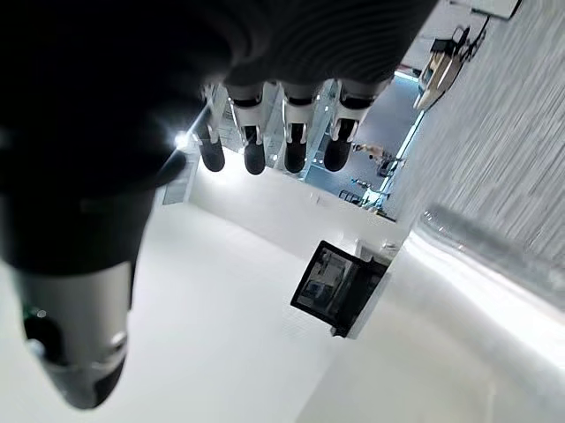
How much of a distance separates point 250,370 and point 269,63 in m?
1.11

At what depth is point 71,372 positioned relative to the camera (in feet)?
0.20

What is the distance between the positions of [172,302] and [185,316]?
10.5 cm

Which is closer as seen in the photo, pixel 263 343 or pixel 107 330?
pixel 107 330

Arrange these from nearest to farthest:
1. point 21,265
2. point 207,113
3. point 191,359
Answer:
point 21,265, point 207,113, point 191,359

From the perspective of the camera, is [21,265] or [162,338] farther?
[162,338]

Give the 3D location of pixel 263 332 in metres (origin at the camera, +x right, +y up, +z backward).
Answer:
(-0.025, -0.475, -1.227)

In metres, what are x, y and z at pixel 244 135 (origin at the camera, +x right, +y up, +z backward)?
(-0.016, 0.058, -0.181)

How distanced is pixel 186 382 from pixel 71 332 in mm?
1033

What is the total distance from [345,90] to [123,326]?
123mm

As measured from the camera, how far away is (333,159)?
7.18 inches

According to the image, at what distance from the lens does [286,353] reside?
1161 mm

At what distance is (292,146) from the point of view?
0.630 feet

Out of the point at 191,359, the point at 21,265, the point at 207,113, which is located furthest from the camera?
the point at 191,359

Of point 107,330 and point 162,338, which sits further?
point 162,338

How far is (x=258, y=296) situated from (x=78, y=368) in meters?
1.45

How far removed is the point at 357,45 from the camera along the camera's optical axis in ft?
0.25

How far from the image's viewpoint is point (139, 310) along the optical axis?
3.726 feet

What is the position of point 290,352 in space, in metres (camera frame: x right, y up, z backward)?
(0.087, -0.539, -1.173)

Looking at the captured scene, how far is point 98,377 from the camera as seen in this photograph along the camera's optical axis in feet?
0.22

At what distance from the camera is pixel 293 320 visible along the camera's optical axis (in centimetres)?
138.7

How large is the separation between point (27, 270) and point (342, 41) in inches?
3.53

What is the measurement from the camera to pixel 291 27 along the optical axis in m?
0.07
